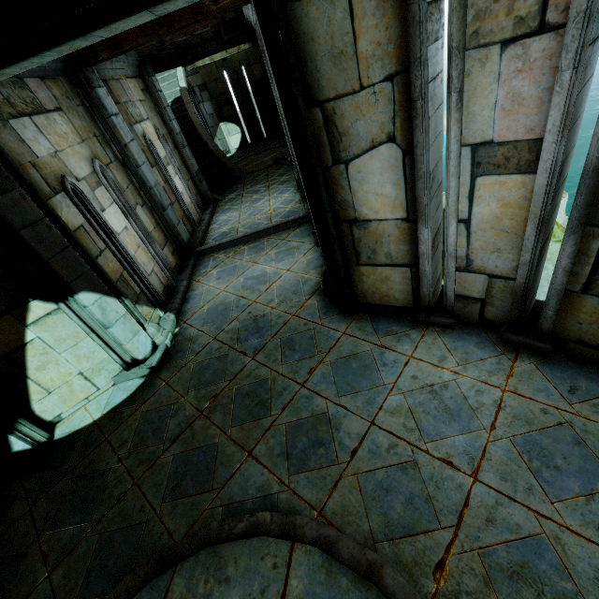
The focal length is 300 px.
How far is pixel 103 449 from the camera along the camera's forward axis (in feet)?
12.3

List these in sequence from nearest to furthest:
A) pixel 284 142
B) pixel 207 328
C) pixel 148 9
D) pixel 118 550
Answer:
pixel 148 9, pixel 118 550, pixel 207 328, pixel 284 142

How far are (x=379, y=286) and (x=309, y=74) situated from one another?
239cm

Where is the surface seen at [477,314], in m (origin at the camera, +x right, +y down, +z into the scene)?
(2.04, 0.18, 3.43)

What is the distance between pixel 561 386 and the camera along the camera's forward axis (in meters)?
2.81

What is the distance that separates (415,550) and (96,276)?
4.48 meters

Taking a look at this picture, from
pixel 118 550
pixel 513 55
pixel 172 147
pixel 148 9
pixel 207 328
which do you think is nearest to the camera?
pixel 513 55

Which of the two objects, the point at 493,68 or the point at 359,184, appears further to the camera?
the point at 359,184

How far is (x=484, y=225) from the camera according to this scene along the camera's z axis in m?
2.76

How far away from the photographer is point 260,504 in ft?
9.10

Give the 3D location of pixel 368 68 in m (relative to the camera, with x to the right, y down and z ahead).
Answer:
(0.55, -1.86, 2.41)

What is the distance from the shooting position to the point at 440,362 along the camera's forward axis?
3.35m

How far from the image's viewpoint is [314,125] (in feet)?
9.39

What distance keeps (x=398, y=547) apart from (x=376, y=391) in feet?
4.43

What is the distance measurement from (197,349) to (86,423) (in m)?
1.75

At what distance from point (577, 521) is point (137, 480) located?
3958 mm

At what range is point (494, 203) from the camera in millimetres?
2594

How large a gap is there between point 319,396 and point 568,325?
2.55 metres

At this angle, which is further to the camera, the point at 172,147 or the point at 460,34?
the point at 172,147

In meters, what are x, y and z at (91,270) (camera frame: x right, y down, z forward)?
(-2.69, -0.38, 3.87)

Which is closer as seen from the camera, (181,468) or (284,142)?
(181,468)

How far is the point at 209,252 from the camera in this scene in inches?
290

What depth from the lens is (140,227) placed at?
5.71 m
